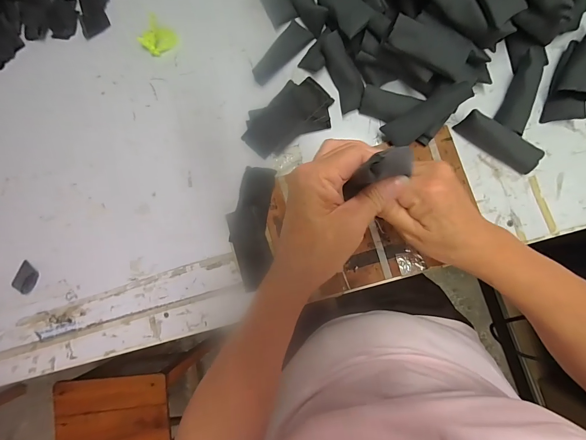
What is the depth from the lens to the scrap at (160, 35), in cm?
46.8
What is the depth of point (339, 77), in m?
0.401
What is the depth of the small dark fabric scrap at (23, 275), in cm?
47.1
